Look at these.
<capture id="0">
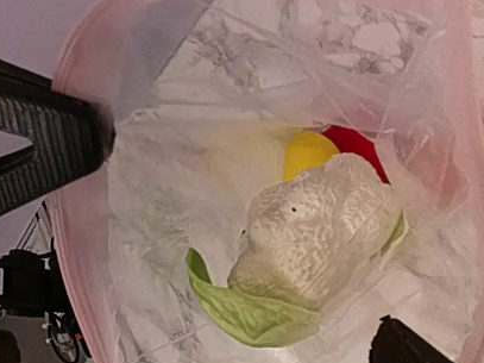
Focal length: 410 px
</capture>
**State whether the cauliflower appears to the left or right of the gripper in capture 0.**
right

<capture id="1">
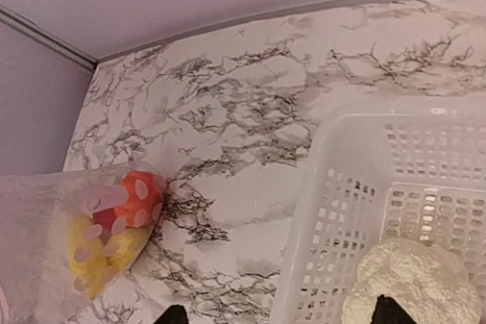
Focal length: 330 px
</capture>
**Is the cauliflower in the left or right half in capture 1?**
right

